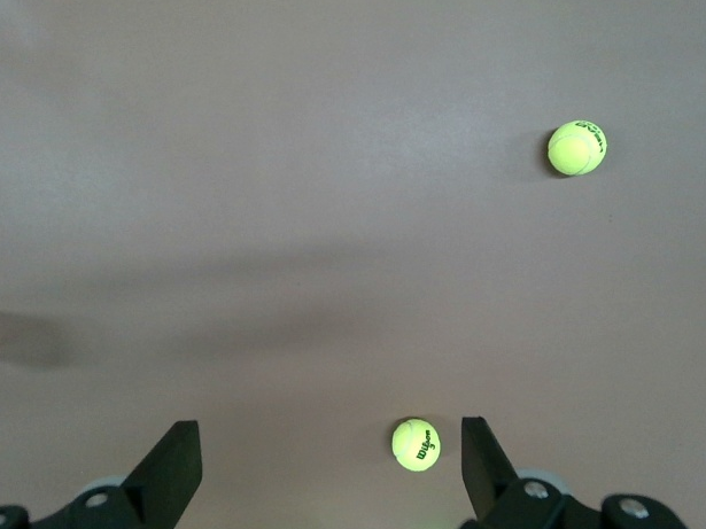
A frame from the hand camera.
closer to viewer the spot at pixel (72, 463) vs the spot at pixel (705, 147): The spot at pixel (705, 147)
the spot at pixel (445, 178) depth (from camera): 596mm
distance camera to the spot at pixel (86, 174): 610mm
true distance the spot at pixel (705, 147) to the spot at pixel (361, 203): 464mm
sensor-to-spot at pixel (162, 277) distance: 633mm
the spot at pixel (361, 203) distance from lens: 606mm
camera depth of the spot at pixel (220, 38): 573mm
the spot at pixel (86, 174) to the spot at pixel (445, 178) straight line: 491mm
